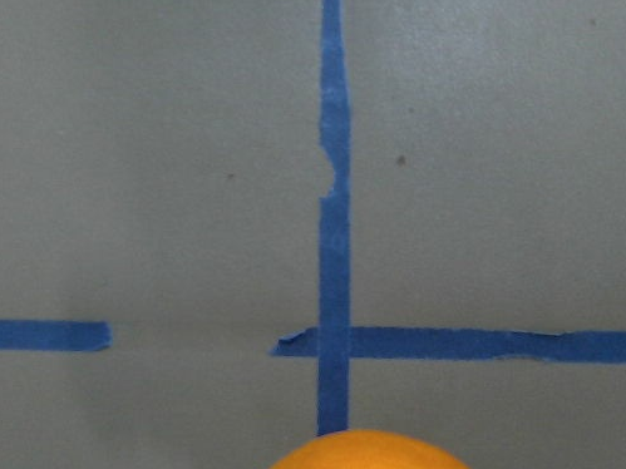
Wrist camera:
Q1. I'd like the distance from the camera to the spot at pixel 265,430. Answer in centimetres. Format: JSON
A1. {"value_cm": 18.1}

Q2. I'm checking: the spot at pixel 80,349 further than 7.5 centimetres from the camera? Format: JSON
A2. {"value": true}

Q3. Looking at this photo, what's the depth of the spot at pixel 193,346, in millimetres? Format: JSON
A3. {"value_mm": 185}

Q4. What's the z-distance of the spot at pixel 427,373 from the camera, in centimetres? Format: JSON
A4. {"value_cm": 17.9}

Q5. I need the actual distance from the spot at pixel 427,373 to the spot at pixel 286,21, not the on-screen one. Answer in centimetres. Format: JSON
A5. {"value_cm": 12.2}

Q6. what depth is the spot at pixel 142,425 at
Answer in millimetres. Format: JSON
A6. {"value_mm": 184}

